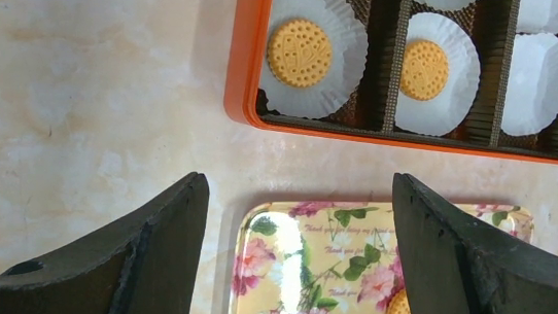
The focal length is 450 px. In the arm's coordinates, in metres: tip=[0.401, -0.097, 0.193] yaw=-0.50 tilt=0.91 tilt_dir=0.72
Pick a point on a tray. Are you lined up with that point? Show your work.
Tray: pixel (307, 269)
Where the gripper would land if lowered straight down: (195, 144)
Error right in the image ≈ 0.085 m
Error up in the image ≈ -0.099 m
Image right, in the arm's axes = (cos(yaw), sin(yaw)) = (cos(-0.50), sin(-0.50)) = (0.878, -0.479)
Image up, in the arm's axes = (-sin(yaw), cos(yaw)) = (0.479, 0.878)
Move = error right · image right + error up · image up = 0.085 · (0.878, -0.479) + (-0.099) · (0.479, 0.878) = (0.027, -0.128) m
Target = tip + move = (0.401, -0.097) + (0.027, -0.128) = (0.428, -0.225) m
Distance to move = √(0.027² + (-0.128)²) = 0.131 m
Lined up (within 0.02 m)? 0.131 ≥ 0.02, so no
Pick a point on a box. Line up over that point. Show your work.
Box: pixel (242, 32)
Where the gripper would land if lowered straight down: (195, 144)
Error right in the image ≈ 0.025 m
Error up in the image ≈ 0.074 m
Image right, in the arm's axes = (cos(yaw), sin(yaw)) = (cos(-0.50), sin(-0.50)) = (0.878, -0.479)
Image up, in the arm's axes = (-sin(yaw), cos(yaw)) = (0.479, 0.878)
Move = error right · image right + error up · image up = 0.025 · (0.878, -0.479) + 0.074 · (0.479, 0.878) = (0.057, 0.053) m
Target = tip + move = (0.401, -0.097) + (0.057, 0.053) = (0.458, -0.044) m
Distance to move = √(0.057² + 0.053²) = 0.078 m
Lined up before moving (within 0.02 m)? 0.078 ≥ 0.02, so no
